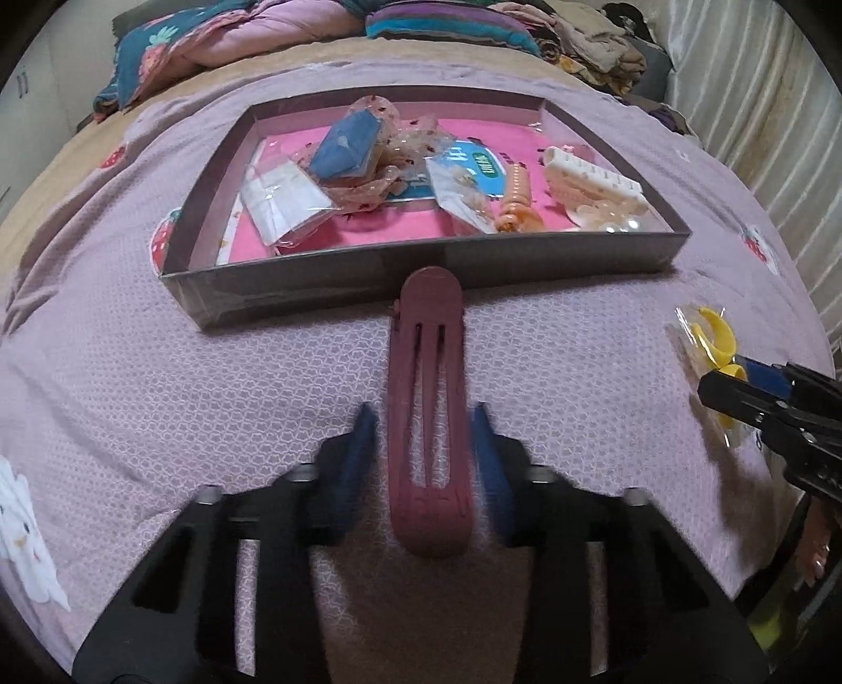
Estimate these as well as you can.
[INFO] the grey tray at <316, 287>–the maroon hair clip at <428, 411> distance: 0.067 m
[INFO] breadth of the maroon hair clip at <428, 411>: 0.029 m
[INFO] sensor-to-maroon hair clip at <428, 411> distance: 0.115 m
